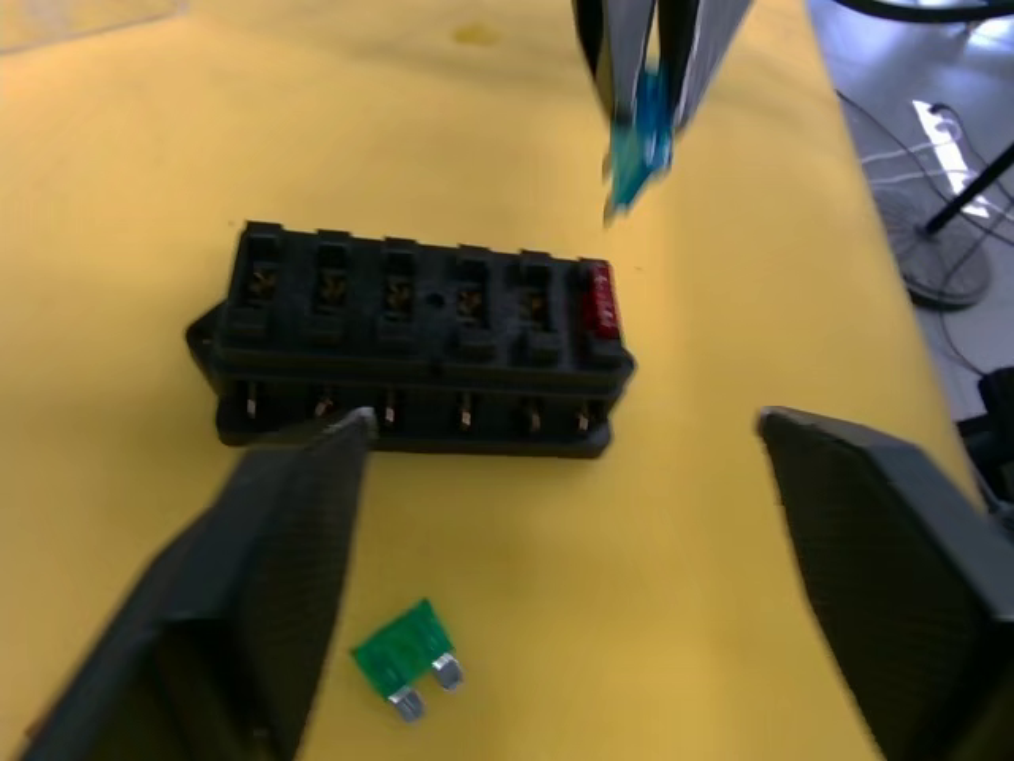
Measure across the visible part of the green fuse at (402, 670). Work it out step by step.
True size ~ 1.7 cm
Edges: (376, 690), (449, 637)
Size in pixels = sqrt((449 - 376)**2 + (690 - 637)**2) = 90 px
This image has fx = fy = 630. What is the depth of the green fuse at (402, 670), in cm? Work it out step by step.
Distance = focal length * true size / size in pixels = 630 * 1.7 / 90 = 11.9 cm
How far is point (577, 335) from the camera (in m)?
0.149
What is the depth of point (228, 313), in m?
0.130
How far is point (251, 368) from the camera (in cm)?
13.3
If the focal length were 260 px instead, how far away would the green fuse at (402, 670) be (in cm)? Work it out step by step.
Distance = focal length * true size / size in pixels = 260 * 1.7 / 90 = 4.9 cm
